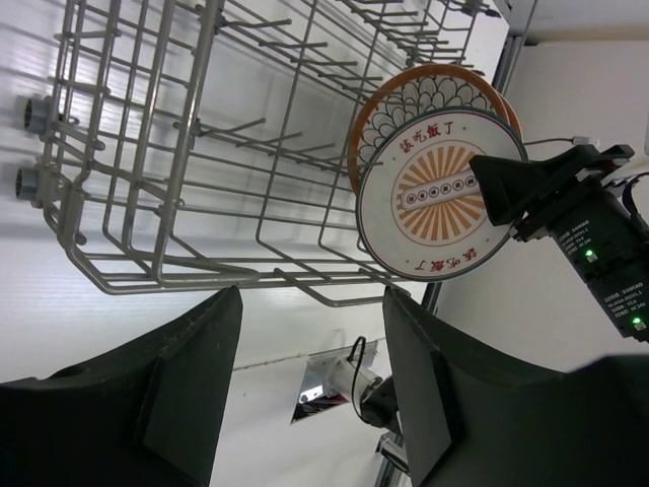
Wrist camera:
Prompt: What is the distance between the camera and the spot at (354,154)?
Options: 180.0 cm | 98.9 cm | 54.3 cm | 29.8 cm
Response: 54.3 cm

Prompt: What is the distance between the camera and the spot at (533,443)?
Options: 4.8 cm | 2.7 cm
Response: 4.8 cm

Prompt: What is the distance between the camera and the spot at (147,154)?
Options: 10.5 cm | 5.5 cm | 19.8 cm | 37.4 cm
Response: 37.4 cm

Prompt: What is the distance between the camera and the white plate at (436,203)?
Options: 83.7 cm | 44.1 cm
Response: 44.1 cm

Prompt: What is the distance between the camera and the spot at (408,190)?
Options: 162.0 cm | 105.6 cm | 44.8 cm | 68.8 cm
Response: 44.8 cm

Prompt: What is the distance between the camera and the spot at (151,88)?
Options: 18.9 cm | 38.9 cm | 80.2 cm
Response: 18.9 cm

